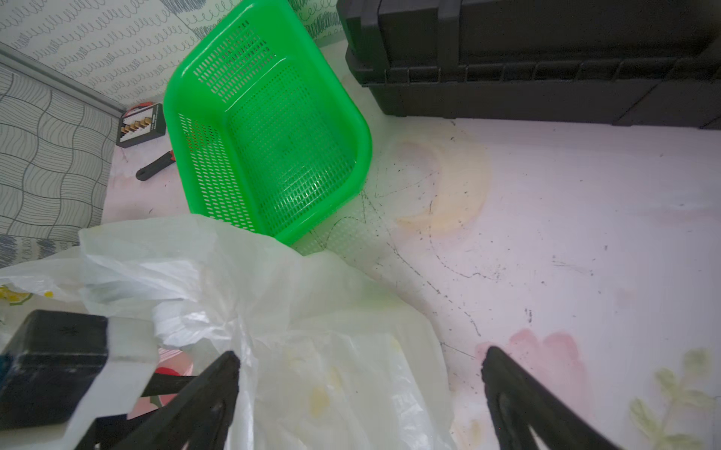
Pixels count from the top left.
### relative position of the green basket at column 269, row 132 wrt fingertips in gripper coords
left 16.4 cm, up 1.7 cm and forward 41.3 cm

